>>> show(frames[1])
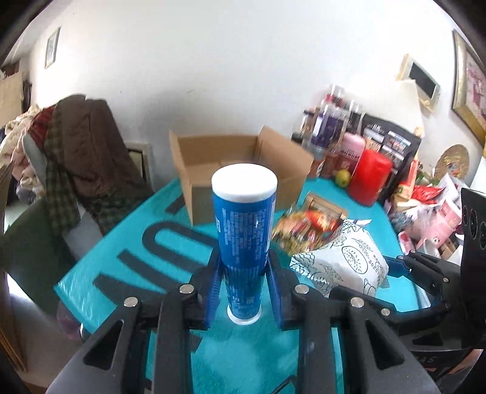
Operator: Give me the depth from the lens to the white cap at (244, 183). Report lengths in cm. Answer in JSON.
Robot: {"estimate_cm": 7.5}
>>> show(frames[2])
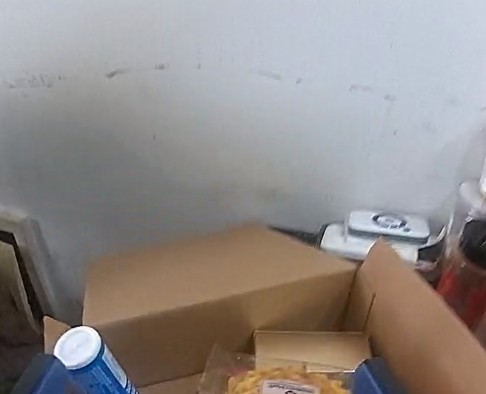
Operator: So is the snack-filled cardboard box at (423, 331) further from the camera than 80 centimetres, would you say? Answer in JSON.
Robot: {"estimate": false}
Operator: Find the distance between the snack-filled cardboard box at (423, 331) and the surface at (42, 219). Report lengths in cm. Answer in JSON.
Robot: {"estimate_cm": 66.7}
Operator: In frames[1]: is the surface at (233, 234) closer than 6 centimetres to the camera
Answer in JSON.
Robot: {"estimate": false}
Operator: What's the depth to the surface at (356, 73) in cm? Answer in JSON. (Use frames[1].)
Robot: {"estimate_cm": 44.8}
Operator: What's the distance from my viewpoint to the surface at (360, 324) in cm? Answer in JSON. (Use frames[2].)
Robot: {"estimate_cm": 38.5}
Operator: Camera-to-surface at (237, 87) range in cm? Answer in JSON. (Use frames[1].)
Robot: {"estimate_cm": 60.0}
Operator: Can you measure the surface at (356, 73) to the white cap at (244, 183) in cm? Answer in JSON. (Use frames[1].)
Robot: {"estimate_cm": 72.0}
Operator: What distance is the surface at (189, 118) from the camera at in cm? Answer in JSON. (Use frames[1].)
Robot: {"estimate_cm": 71.7}
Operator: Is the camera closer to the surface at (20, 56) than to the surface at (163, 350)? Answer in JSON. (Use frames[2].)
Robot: {"estimate": false}
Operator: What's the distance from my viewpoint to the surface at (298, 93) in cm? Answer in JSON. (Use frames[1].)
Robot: {"estimate_cm": 56.2}
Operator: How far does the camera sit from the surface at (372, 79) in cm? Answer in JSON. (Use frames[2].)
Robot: {"estimate_cm": 47.8}
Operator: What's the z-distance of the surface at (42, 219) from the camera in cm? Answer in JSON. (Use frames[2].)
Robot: {"estimate_cm": 75.4}
